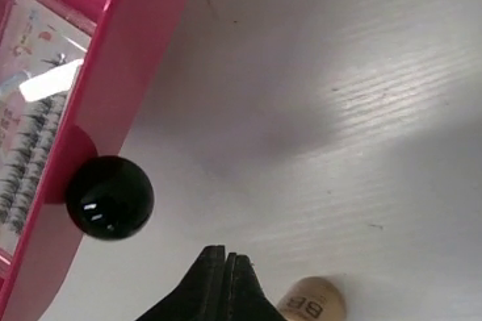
Tell me how wide the round black knob is. 3.0cm.
